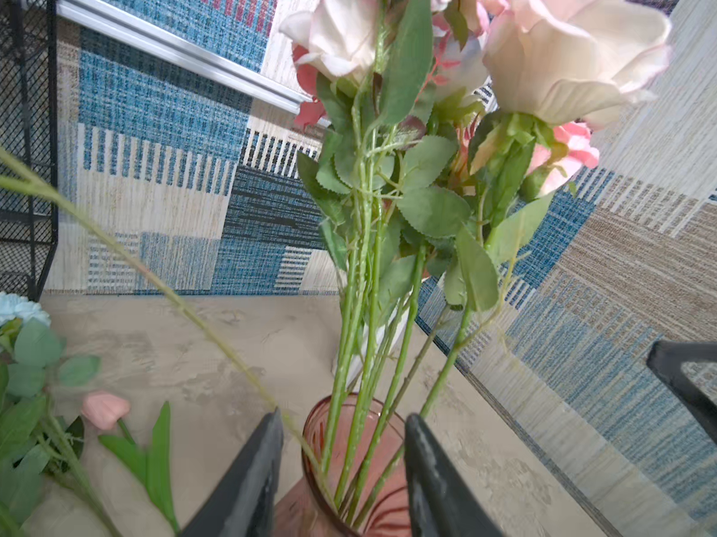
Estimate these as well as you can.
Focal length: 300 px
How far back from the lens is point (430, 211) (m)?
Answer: Approximately 0.211 metres.
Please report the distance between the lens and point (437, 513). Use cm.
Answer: Approximately 6.6 centimetres.
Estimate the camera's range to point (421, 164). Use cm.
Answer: Approximately 21.2 centimetres.
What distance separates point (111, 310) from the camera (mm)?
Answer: Approximately 462 millimetres.
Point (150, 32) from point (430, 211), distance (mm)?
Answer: Approximately 383 millimetres.
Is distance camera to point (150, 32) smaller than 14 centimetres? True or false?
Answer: False.
